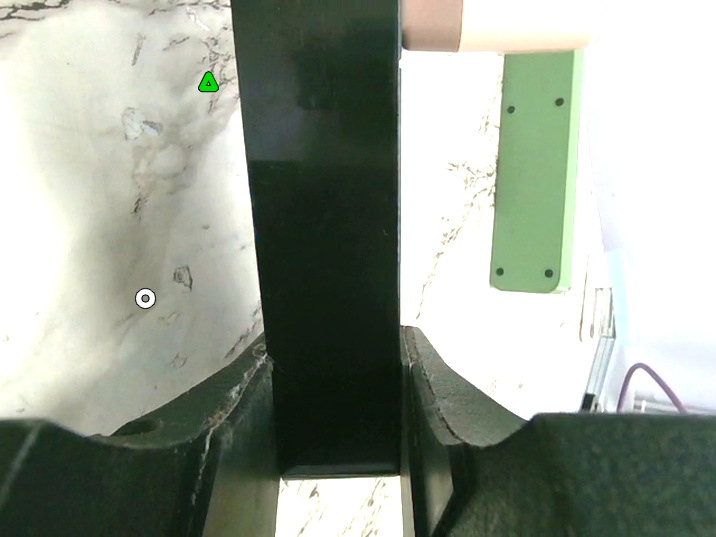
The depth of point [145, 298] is 13.9 centimeters.
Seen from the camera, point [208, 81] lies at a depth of 15.3 centimeters.
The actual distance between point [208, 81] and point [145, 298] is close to 7.0 centimeters.
